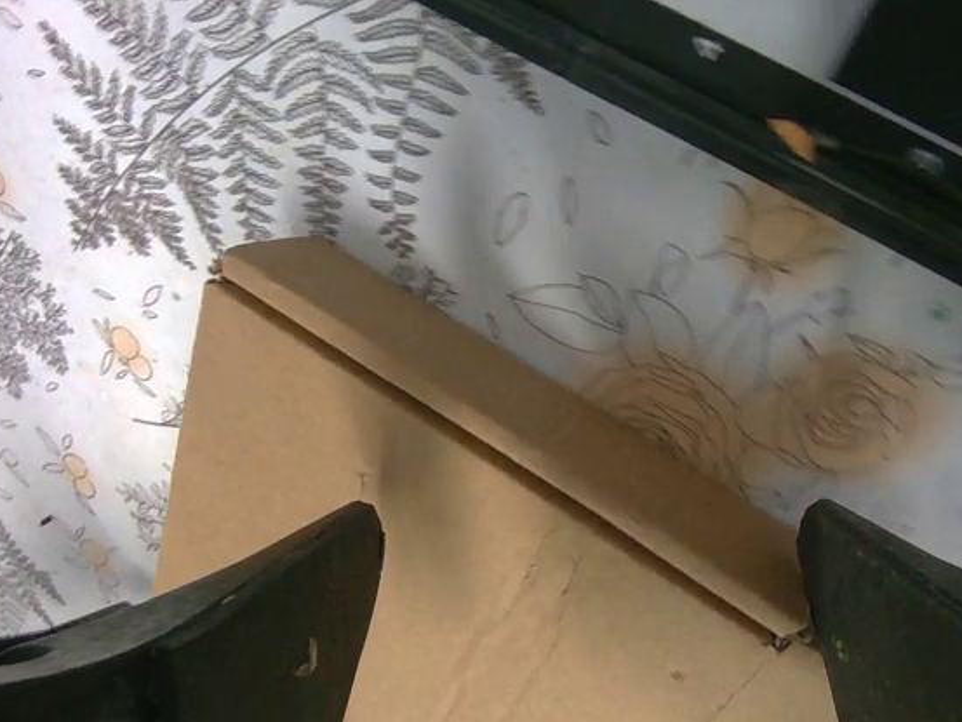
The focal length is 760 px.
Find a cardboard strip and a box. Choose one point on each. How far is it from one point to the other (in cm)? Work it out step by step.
Cardboard strip: pixel (696, 524), depth ≈ 14.6 cm
Box: pixel (588, 695), depth ≈ 15.5 cm
Offset in the image plane ≈ 4.2 cm
Depth offset = 15.5 − 14.6 = 0.9 cm
Total distance = √(offset in the image plane² + depth offset²) = √(4.2² + 0.9²) = 4.3 cm
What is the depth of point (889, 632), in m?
0.104
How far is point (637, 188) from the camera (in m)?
0.143
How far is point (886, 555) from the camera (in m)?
0.108
